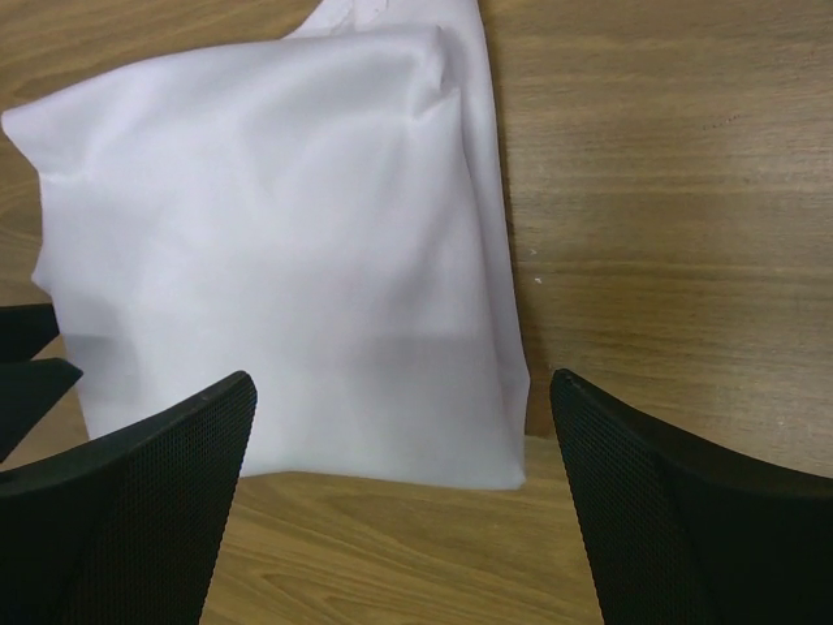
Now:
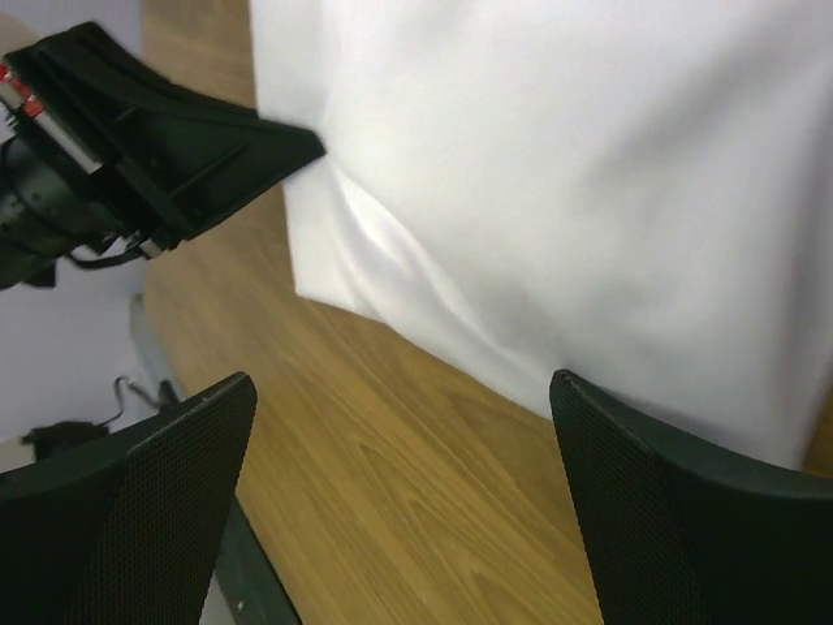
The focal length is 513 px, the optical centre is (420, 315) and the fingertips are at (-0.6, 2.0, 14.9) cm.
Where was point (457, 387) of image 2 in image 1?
[329, 491]
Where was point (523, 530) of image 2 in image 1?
[418, 572]
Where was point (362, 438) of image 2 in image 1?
[262, 568]
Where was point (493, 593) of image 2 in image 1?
out of view
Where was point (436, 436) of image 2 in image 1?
[326, 536]
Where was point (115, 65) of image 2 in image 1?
out of view
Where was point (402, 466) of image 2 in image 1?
[307, 574]
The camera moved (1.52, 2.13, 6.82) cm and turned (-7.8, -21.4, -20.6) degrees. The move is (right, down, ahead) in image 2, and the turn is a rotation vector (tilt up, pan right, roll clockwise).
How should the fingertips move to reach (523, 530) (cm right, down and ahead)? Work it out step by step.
In image 1: (418, 572)
Lens distortion: small
Corrected for the turn = (418, 572) rotated by (7.8, 21.4, 20.6) degrees = (529, 515)
Disparity in y = 515 - 530 = -15 px
Pixels from centre = 515 - 315 = 200 px
Depth = (focal length × move down - pixels from centre × move ahead) / disparity = (513 × 2.13 - 200 × 6.82) / (-15) = (1092.69 - 1364) / (-15) = -271.31 / (-15) = 18.1 cm
Right of the camera = (x - centre x) × depth / focal length = (523 - 420) × 18.1 / 513 = 3.6 cm
Down from the camera = (y - centre y) × depth / focal length = (530 - 315) × 18.1 / 513 = 7.6 cm
Offset = (right, down, depth) - fingertips = (3.6, 7.6, 18.1) - (-0.6, 2.0, 14.9) = (4.2, 5.6, 3.2) cm
Between the fingers? no
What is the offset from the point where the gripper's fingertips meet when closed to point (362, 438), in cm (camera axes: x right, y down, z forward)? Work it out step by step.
In image 1: (262, 568)
Lens distortion: small, but there's too little parallax to triangulate reliably
Depth by eye ≈ 27.2 cm
Right of the camera = (x - centre x) × depth / focal length = (362 - 420) × 27.2 / 513 = -3.1 cm
Down from the camera = (y - centre y) × depth / focal length = (438 - 315) × 27.2 / 513 = 6.5 cm
Offset = (right, down, depth) - fingertips = (-3.1, 6.5, 27.2) - (-0.6, 2.0, 14.9) = (-2.5, 4.5, 12.3) cm
Between the fingers? no
